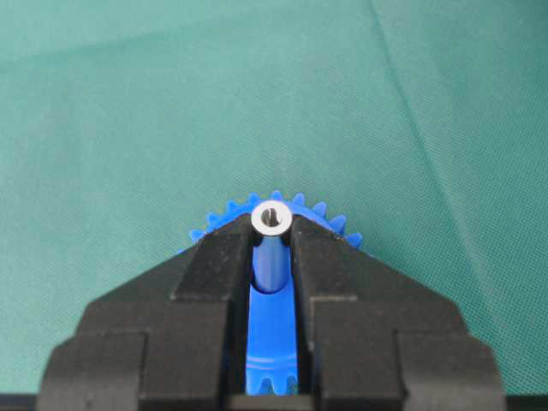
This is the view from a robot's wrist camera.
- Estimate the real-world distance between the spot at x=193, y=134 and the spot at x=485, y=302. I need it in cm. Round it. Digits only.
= 15
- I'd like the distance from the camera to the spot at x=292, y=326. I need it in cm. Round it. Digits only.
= 19
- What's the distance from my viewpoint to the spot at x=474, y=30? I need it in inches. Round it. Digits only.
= 11
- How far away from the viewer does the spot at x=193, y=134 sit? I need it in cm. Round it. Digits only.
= 27
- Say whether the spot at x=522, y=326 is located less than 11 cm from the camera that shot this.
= no
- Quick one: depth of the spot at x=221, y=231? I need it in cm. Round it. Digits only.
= 14
